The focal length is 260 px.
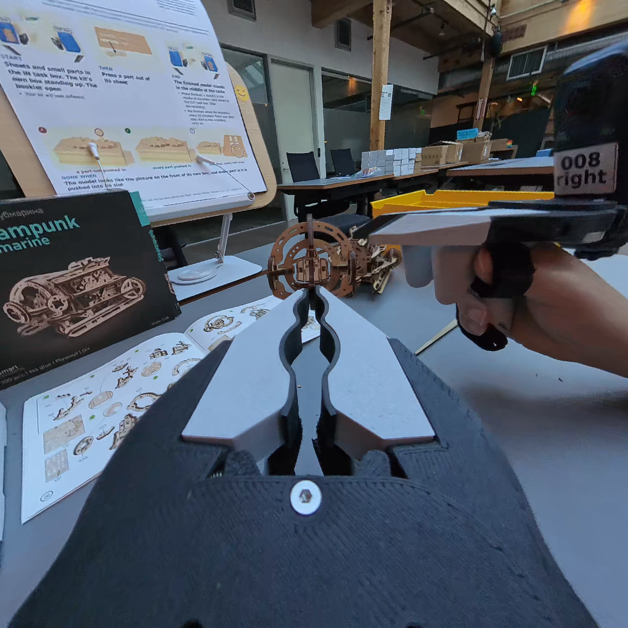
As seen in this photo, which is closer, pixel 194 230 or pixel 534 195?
pixel 534 195

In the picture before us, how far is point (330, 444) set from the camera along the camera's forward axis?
0.20 meters

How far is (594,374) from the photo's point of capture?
235mm

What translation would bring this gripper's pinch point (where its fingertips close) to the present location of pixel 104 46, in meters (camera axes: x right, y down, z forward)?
(-0.264, -0.323, 0.180)

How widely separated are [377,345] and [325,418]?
0.03m

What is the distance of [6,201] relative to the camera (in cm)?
24.0

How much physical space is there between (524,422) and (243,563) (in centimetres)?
23.7

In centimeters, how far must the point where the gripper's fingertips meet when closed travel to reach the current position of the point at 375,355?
7.3

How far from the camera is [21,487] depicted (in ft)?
0.61

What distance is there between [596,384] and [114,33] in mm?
662

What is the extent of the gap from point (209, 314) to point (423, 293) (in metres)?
0.32

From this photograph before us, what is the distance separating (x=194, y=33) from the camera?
39.6 cm

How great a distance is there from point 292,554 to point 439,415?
0.05m

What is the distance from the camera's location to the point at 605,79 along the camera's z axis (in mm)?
149

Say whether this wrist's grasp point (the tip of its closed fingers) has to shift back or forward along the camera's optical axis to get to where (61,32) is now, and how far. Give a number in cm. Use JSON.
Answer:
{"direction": "forward", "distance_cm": 15.6}

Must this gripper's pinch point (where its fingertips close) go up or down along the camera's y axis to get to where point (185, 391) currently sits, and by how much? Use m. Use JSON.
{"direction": "down", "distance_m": 0.037}

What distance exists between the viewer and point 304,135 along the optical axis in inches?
192.00

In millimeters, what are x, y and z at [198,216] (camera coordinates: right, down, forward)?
(-180, -151, 408)

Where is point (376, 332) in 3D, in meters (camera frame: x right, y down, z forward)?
(0.024, 0.007, 0.099)

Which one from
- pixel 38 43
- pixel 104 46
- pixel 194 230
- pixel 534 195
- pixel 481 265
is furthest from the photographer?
pixel 194 230

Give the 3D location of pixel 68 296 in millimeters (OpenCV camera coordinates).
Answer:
(-267, -19, 286)

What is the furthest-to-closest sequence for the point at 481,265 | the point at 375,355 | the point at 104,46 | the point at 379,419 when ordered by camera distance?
1. the point at 104,46
2. the point at 481,265
3. the point at 375,355
4. the point at 379,419

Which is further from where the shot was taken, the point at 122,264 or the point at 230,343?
the point at 122,264

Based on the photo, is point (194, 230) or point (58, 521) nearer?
point (58, 521)

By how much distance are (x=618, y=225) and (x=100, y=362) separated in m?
0.47

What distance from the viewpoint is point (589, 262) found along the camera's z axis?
0.45 meters

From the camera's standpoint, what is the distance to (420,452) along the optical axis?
2.41 inches
